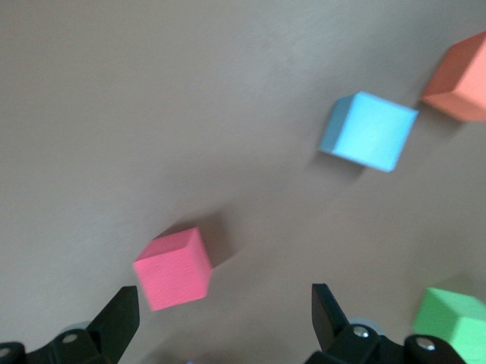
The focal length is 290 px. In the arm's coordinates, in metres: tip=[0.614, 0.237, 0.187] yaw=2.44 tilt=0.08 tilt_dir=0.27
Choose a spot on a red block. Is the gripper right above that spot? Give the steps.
Red block: pixel (172, 268)
Going straight down, the gripper lands at: (241, 204)
Gap right in the picture: about -0.069 m
Gap up in the picture: about -0.053 m
Picture right, in the arm's axes = (cos(yaw), sin(yaw)) = (cos(2.44), sin(2.44)) = (-0.764, 0.645)
Picture up, in the arm's axes = (-sin(yaw), cos(yaw)) = (-0.645, -0.764)
Move = gap right * picture right + gap up * picture up = -0.069 * (-0.764, 0.645) + (-0.053) * (-0.645, -0.764) = (0.087, -0.004) m
Goal = tip + move = (0.614, 0.237) + (0.087, -0.004) = (0.701, 0.233) m
Distance to move = sqrt(0.087^2 + (-0.004)^2) = 0.087 m
Lined up (within 0.02 m)? 0.087 >= 0.02, so no
